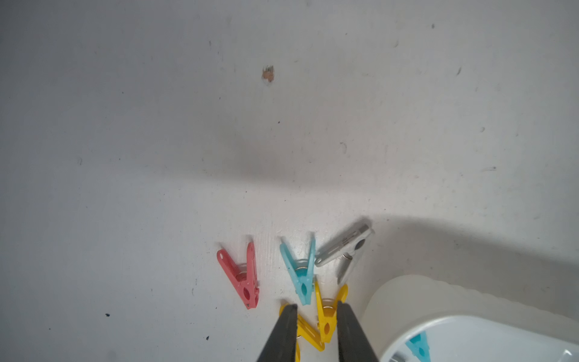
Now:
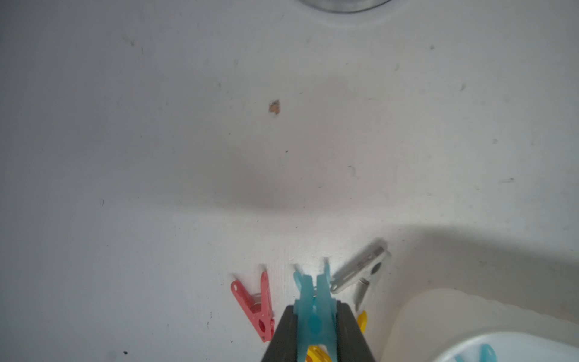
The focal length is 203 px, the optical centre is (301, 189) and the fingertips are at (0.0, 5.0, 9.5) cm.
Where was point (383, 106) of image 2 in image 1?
[379, 83]
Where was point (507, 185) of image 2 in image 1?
[489, 173]
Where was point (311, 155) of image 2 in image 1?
[303, 128]
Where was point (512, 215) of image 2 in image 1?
[490, 203]
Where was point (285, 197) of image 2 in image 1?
[275, 170]
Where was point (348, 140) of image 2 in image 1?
[341, 115]
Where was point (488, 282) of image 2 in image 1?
[460, 263]
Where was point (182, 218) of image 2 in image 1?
[168, 184]
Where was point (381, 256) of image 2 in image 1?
[365, 233]
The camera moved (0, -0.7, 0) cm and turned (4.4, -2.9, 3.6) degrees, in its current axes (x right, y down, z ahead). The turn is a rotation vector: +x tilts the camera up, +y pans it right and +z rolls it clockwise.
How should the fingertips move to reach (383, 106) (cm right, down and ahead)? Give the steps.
Match in image 1: (379, 83)
Lens distortion: small, but non-square pixels can throw off triangulation
Estimated depth ≈ 16.2 cm
Right of the camera ≈ 6.5 cm
Down from the camera ≈ -6.2 cm
Offset = (right, down, depth) - fingertips = (6.5, -6.2, 16.2) - (0.0, 5.0, 9.5) = (6.5, -11.2, 6.7) cm
Would the fingertips close on that exact spot? no
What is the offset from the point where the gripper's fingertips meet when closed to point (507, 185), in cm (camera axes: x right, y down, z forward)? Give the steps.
Match in image 1: (489, 173)
Lens distortion: small
Corrected for the turn = (489, 173) rotated by (-4.4, 2.9, -3.6) degrees = (507, 176)
Parallax in y = 176 - 185 = -9 px, too small to triangulate
Estimated depth ≈ 16.7 cm
Right of the camera = (x - centre x) · depth / focal length = (507 - 301) · 16.7 / 203 = 16.9 cm
Down from the camera = (y - centre y) · depth / focal length = (185 - 189) · 16.7 / 203 = -0.3 cm
Offset = (right, down, depth) - fingertips = (16.9, -0.3, 16.7) - (0.0, 5.0, 9.5) = (16.9, -5.3, 7.2) cm
Would the fingertips close on that exact spot? no
